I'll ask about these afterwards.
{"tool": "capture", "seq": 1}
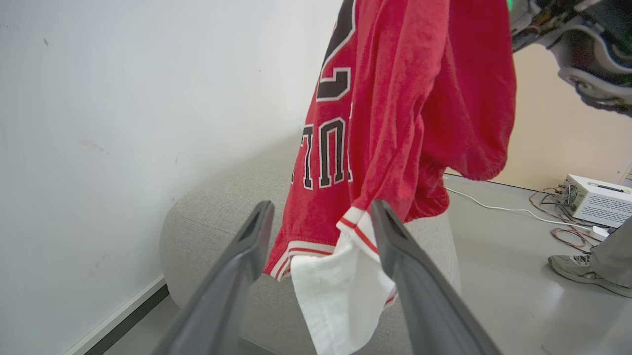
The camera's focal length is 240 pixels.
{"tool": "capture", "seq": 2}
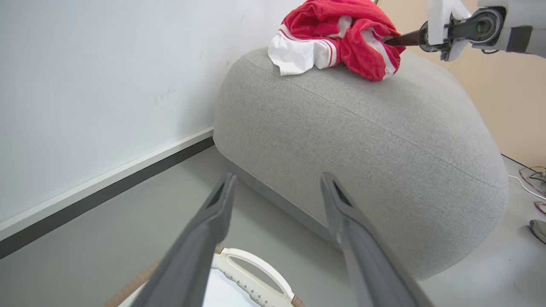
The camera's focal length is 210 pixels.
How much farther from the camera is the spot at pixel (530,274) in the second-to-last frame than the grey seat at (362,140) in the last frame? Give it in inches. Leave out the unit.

17

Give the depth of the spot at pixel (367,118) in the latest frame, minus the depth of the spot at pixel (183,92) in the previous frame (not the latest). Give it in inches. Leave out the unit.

-9

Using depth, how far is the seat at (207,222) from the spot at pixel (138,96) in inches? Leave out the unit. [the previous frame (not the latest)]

11

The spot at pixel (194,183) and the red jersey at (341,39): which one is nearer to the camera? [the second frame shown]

red jersey at (341,39)

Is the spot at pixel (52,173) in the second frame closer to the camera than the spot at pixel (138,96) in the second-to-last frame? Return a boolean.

True

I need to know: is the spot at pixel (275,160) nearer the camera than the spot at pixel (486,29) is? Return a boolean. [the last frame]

False

